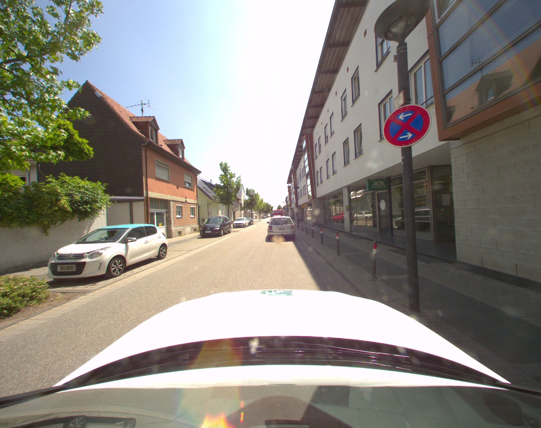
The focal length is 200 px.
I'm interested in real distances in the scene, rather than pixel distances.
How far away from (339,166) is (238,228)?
1587cm

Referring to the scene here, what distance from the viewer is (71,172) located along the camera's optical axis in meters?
13.7

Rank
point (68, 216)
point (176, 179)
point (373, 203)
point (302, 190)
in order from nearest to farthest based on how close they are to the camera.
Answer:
1. point (68, 216)
2. point (373, 203)
3. point (176, 179)
4. point (302, 190)

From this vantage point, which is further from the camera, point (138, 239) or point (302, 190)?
point (302, 190)

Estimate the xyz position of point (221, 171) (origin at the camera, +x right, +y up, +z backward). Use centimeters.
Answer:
(-561, 438, -2163)

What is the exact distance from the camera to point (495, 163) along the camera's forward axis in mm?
3862

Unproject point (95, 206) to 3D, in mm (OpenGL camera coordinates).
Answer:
(-7946, 266, -9016)

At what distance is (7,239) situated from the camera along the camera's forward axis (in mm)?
6784

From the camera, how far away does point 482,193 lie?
4.15 meters

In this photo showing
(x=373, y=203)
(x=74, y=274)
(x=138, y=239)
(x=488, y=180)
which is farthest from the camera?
(x=373, y=203)

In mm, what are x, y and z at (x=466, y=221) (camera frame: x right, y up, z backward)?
(4304, -191, -4542)

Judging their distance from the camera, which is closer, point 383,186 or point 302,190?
point 383,186

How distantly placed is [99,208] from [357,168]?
1262 centimetres

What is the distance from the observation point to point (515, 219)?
359 centimetres

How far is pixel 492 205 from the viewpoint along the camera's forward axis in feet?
12.9

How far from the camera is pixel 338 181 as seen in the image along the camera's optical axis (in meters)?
13.8

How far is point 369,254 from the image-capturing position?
680 centimetres

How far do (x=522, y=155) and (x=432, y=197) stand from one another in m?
4.65

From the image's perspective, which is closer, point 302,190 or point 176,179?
point 176,179

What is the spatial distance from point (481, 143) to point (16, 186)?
14.5 metres

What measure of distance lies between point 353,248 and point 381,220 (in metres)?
4.19

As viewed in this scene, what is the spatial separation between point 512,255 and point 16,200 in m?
13.4

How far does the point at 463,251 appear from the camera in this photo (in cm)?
464
